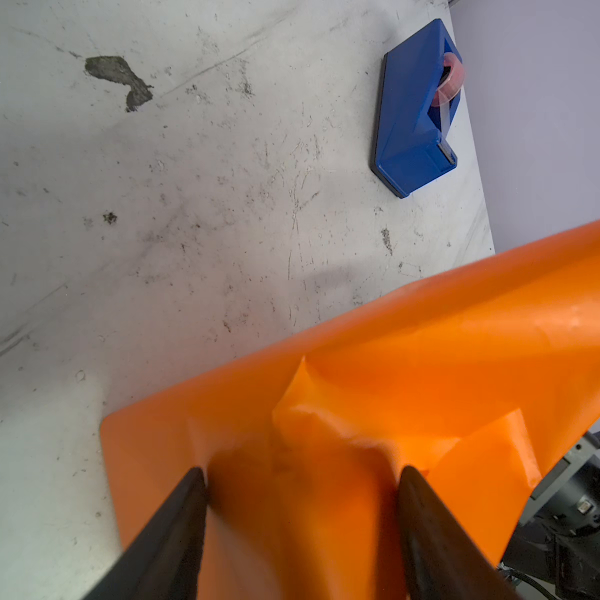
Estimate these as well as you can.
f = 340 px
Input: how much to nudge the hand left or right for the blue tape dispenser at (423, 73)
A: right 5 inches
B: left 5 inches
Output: A
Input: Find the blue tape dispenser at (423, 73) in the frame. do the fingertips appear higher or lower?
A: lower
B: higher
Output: A
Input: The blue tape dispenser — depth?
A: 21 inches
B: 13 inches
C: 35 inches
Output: B
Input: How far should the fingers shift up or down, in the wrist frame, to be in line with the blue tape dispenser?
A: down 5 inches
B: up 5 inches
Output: B
